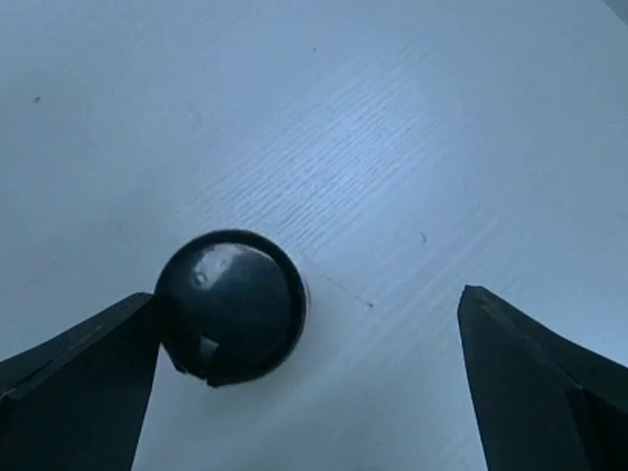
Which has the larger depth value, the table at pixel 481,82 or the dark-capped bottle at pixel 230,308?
Of the table at pixel 481,82 and the dark-capped bottle at pixel 230,308, the camera is farther from the table.
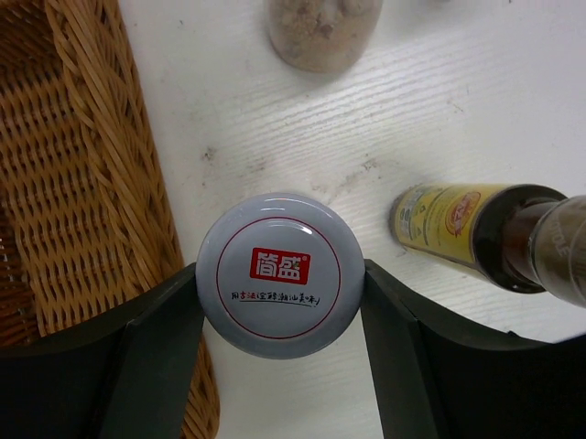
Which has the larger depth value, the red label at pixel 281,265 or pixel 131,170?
Of the red label at pixel 281,265 and pixel 131,170, the camera is farther from pixel 131,170.
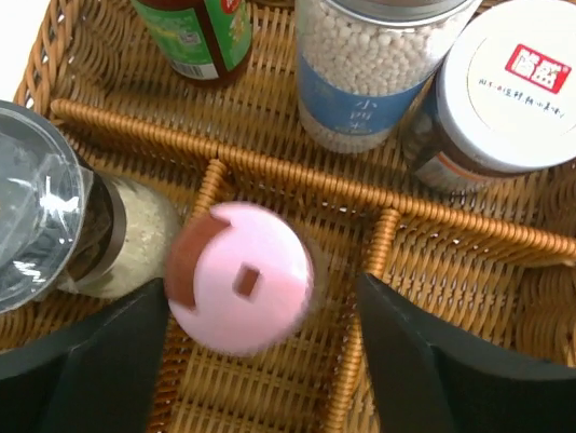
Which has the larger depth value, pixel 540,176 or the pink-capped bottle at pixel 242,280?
Of pixel 540,176 and the pink-capped bottle at pixel 242,280, the camera is farther from pixel 540,176.
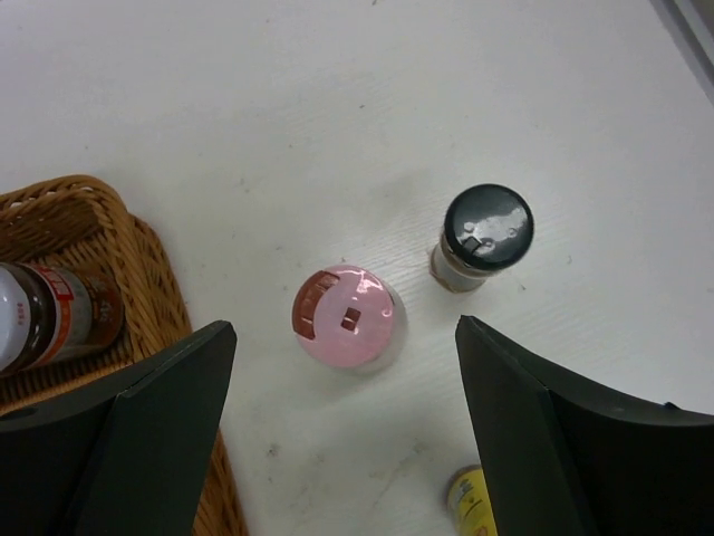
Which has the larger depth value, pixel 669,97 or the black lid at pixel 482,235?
Of pixel 669,97 and the black lid at pixel 482,235, the camera is farther from pixel 669,97.
